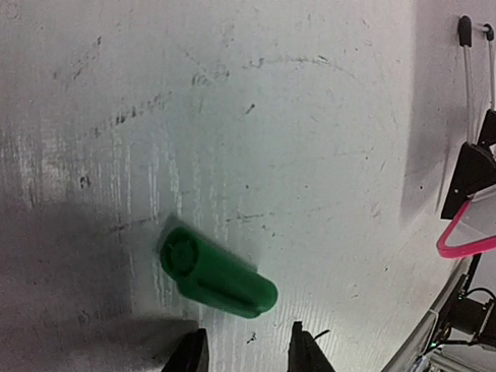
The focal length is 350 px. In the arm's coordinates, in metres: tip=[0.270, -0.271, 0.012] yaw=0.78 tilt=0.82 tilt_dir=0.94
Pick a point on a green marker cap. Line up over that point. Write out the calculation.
Green marker cap: at (218, 273)
Where the gripper would land: (219, 321)
Error right in the image ≈ -0.006 m
Error up in the image ≈ 0.027 m
Image right, in the arm's axes = (cos(yaw), sin(yaw)) = (cos(0.78), sin(0.78)) = (0.711, 0.703)
Image up, in the arm's axes = (-sin(yaw), cos(yaw)) = (-0.703, 0.711)
Move = error right * image right + error up * image up = -0.006 * (0.711, 0.703) + 0.027 * (-0.703, 0.711) = (-0.023, 0.015) m
Target = tip + move = (0.270, -0.271) + (-0.023, 0.015) = (0.247, -0.256) m
Distance to move = sqrt((-0.023)^2 + 0.015^2) = 0.027 m
Lined up before moving (within 0.02 m)? 0.027 >= 0.02, so no
